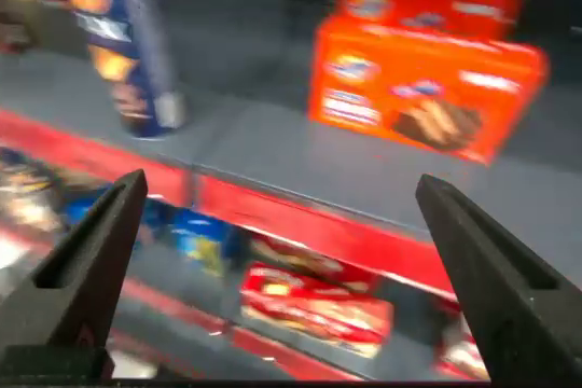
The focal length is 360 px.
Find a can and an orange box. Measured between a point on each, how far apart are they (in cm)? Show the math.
Can: pixel (121, 23), depth ≈ 29.5 cm
Orange box: pixel (431, 91), depth ≈ 30.9 cm
Offset across the image ≈ 26.9 cm
Depth offset = 30.9 - 29.5 = 1.4 cm
Straight-line distance = sqrt(offset across the image^2 + depth offset^2) = sqrt(26.9^2 + 1.4^2) = 26.9 cm
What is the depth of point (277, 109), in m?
0.403
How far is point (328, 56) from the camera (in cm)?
32.2
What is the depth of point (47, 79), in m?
0.456
